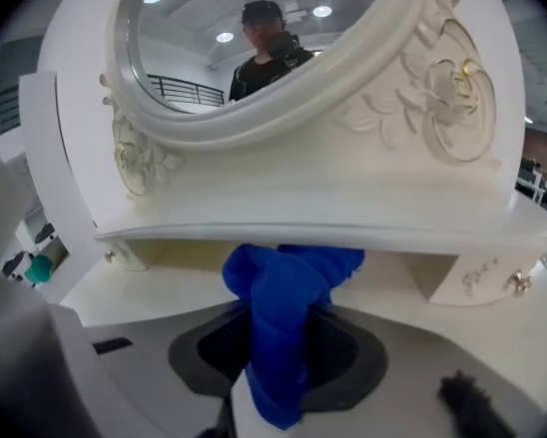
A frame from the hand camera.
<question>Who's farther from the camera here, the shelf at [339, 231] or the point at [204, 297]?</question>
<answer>point at [204, 297]</answer>
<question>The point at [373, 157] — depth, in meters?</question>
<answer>0.140</answer>
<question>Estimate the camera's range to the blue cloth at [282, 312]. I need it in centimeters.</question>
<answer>7.7</answer>
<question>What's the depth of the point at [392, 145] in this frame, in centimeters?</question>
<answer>12.7</answer>
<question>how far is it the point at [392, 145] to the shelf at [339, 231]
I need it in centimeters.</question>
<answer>14.0</answer>
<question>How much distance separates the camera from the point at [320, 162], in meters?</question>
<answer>0.161</answer>
